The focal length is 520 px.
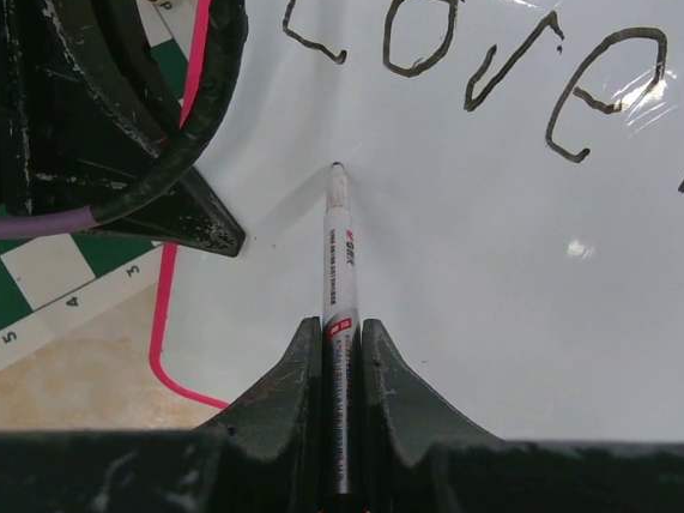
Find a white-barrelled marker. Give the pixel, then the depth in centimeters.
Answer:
(338, 254), 15.5 centimeters

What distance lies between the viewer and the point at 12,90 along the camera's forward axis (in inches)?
6.55

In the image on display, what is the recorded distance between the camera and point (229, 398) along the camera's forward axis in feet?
0.92

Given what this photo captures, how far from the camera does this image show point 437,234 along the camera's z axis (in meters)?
0.20

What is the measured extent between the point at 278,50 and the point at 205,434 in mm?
153

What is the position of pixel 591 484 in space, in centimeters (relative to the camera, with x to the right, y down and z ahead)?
(1.6, 1.4, 3.1)

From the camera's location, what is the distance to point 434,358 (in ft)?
0.80

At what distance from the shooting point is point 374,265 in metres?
0.22

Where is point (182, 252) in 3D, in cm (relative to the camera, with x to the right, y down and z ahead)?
(-6.8, -0.2, 22.4)

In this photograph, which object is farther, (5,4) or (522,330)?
(522,330)

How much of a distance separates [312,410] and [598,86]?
0.14 meters

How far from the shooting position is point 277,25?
16.1cm

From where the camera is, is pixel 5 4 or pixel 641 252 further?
pixel 641 252

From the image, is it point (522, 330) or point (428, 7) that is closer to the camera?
point (428, 7)

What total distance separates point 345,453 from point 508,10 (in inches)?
5.22

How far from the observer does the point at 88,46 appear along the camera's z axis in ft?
0.55

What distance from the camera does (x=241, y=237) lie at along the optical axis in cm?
21.3

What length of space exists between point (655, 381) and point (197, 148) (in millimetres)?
227
